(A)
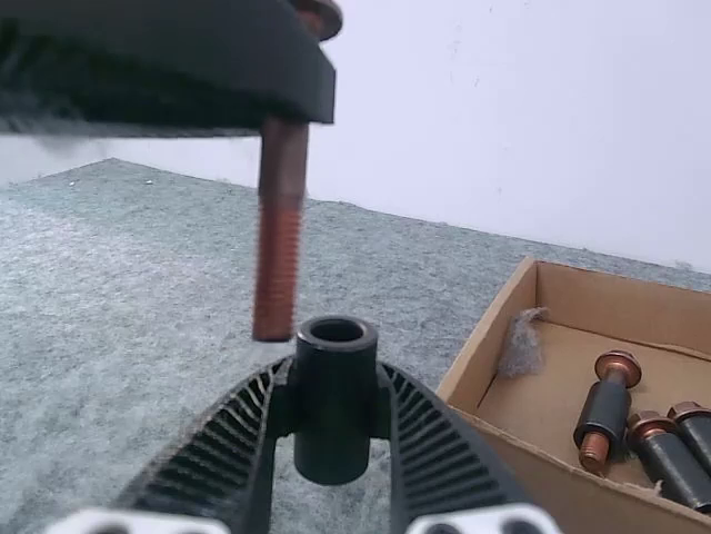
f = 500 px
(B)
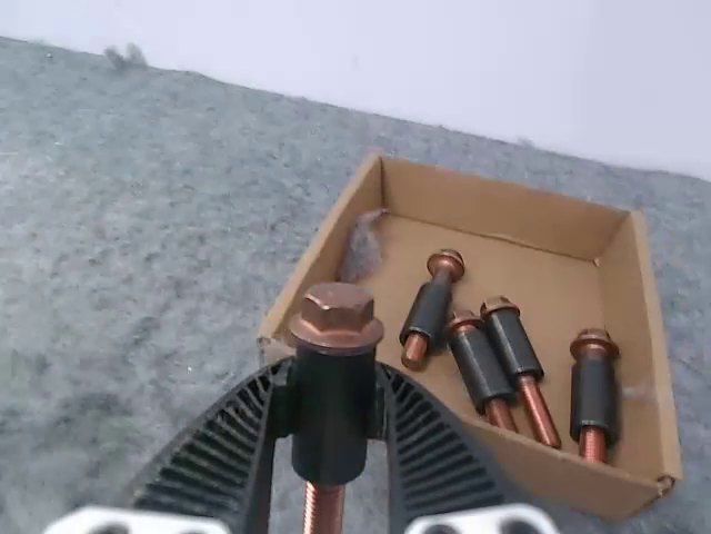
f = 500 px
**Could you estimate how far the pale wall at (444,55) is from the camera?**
Approximately 40.7 centimeters.

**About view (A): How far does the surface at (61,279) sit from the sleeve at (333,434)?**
Approximately 37.4 centimeters.

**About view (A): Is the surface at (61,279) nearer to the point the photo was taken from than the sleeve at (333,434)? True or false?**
False.

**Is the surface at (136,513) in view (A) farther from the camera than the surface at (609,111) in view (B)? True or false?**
False.

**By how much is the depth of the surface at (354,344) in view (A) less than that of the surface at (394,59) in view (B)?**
30.7 centimeters.

